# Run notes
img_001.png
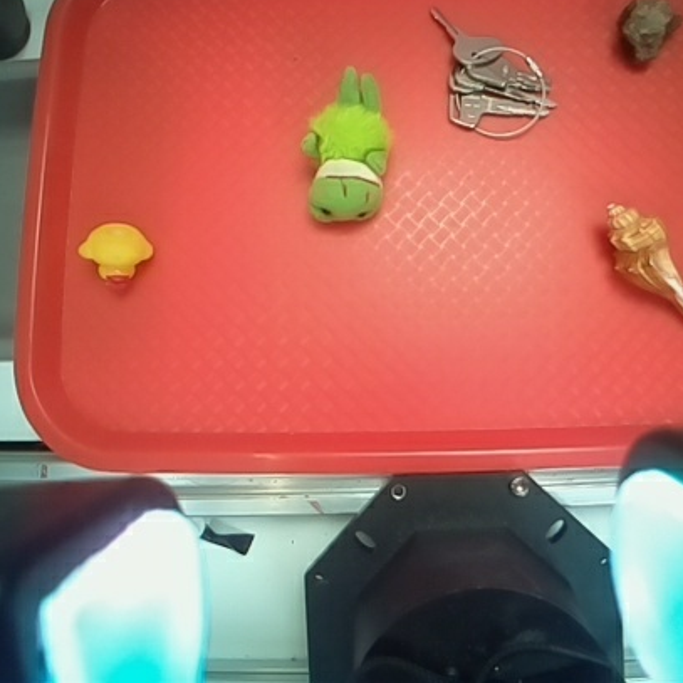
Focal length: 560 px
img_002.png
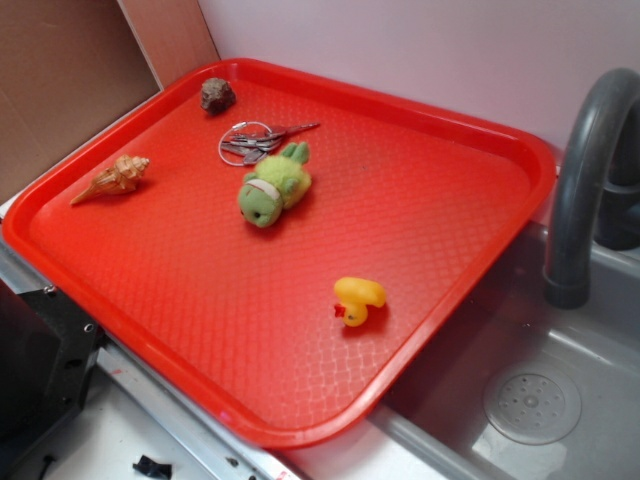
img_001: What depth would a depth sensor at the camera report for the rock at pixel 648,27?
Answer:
Close to 29.6 centimetres.
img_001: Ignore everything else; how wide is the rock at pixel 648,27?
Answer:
Probably around 2.9 centimetres.
